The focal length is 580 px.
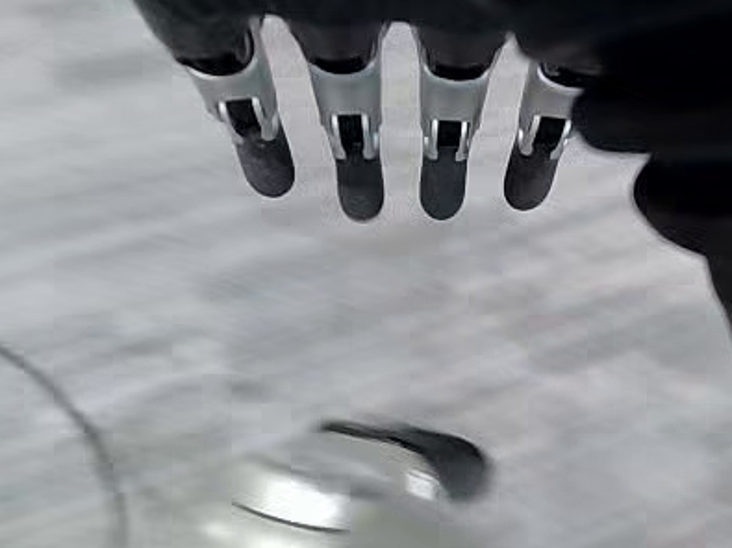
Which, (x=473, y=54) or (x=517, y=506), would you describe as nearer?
(x=473, y=54)

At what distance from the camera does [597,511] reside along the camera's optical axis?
52.9 centimetres

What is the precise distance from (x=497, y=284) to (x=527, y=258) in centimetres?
4.2

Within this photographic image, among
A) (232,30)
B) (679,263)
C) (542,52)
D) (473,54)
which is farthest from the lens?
(679,263)

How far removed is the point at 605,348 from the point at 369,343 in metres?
0.24

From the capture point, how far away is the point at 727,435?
0.56 meters

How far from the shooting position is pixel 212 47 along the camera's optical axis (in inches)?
4.39

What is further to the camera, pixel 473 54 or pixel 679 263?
pixel 679 263

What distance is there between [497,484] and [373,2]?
51.9 centimetres

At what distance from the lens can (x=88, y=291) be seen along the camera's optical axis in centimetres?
53.8

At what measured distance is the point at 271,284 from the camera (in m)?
0.55

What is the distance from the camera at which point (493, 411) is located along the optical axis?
551 millimetres

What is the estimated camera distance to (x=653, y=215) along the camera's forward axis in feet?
0.23

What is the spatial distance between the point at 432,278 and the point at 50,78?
386mm

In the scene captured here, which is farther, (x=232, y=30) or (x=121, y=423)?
(x=121, y=423)

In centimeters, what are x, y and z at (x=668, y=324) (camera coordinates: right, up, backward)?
(32.0, -5.4, -58.7)

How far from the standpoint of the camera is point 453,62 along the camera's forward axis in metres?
0.14

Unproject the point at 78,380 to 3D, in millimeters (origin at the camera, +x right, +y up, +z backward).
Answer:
(-248, -94, -528)

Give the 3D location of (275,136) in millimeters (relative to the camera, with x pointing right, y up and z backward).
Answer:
(-24, 37, -165)

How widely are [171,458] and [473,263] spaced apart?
0.33 m

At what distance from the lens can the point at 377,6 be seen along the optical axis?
80mm

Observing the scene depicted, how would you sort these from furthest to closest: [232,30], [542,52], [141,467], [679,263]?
1. [679,263]
2. [141,467]
3. [232,30]
4. [542,52]

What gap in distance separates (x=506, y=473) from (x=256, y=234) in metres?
0.33
